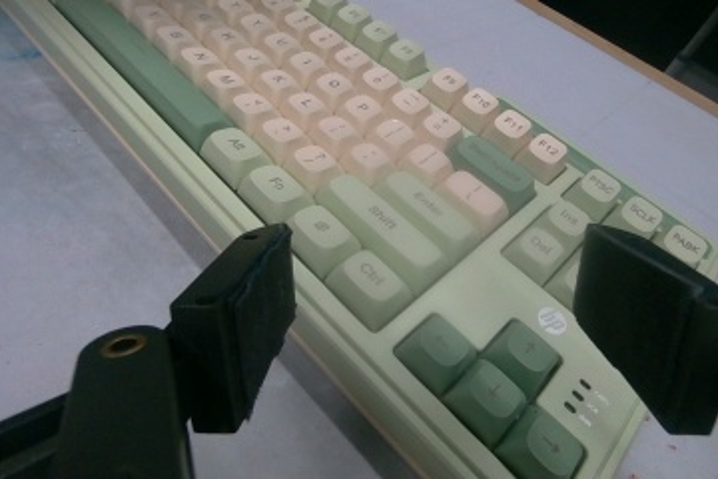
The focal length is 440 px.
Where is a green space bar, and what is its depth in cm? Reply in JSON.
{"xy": [178, 102], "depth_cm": 16.3}
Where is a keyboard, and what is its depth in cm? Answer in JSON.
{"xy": [284, 110], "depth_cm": 17.8}
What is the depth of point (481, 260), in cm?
15.3
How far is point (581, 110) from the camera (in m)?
0.30
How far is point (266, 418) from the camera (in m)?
0.13
